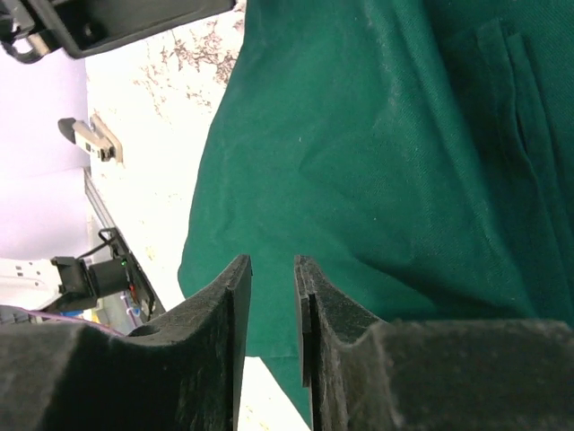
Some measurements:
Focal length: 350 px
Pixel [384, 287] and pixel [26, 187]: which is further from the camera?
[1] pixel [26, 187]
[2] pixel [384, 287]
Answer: 1
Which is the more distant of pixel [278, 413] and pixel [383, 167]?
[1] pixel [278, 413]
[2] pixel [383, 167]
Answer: 1
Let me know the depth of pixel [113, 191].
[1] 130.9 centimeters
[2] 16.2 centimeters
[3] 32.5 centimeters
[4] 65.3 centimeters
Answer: 4
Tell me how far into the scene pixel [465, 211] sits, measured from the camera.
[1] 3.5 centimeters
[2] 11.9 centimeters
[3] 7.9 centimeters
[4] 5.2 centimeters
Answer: 2
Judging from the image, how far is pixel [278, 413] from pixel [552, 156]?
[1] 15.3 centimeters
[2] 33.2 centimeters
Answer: 2
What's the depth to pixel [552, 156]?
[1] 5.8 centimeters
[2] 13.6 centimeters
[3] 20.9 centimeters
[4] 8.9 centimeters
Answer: 2
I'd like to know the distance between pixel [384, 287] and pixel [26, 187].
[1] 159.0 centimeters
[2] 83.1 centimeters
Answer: 2
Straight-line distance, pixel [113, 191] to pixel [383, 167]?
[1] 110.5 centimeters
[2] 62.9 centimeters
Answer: 2
